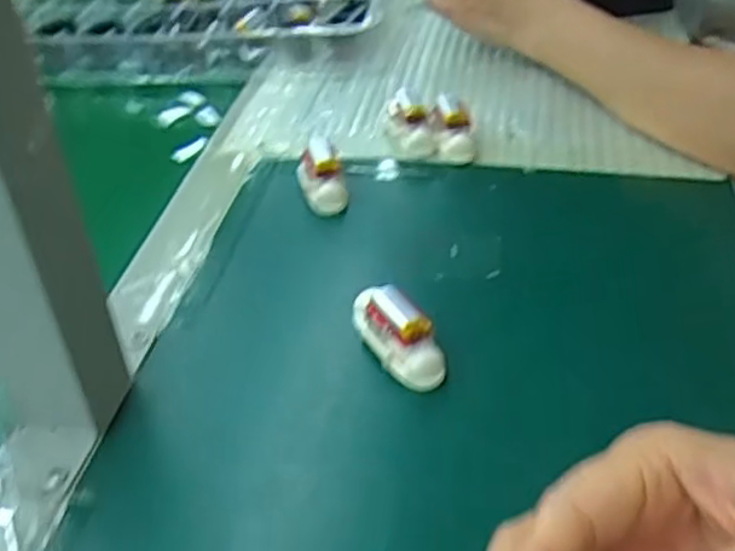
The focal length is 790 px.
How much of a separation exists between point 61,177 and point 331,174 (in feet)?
0.648

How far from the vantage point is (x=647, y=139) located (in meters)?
0.506

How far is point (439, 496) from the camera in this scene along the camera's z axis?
31.6 centimetres

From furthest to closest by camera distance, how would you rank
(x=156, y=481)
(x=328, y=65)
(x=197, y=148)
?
(x=328, y=65) → (x=197, y=148) → (x=156, y=481)

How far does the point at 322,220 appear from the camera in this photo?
0.472m

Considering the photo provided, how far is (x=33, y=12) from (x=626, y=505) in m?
0.703

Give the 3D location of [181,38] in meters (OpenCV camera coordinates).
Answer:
(-0.146, -0.187, 0.619)

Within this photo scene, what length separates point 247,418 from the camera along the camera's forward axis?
350mm

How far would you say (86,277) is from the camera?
0.328 metres

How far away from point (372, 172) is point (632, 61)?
0.590ft

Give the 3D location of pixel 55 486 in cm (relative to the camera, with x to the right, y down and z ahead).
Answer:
(-12.8, 8.6, 32.1)

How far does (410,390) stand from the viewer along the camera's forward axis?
0.359 m

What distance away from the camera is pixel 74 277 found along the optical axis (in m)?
0.316

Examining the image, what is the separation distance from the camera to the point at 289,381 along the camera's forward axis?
368 mm

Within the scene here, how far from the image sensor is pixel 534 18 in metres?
0.568

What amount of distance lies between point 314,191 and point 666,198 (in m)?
0.209

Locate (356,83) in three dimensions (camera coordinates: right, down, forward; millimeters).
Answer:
(-9, -145, 599)

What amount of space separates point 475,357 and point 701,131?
0.727 ft

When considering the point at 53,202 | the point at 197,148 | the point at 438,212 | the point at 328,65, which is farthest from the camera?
the point at 328,65

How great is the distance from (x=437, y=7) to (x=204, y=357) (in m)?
0.374

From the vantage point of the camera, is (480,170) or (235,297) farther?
(480,170)

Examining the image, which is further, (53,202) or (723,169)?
(723,169)

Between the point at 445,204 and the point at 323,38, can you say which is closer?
the point at 445,204
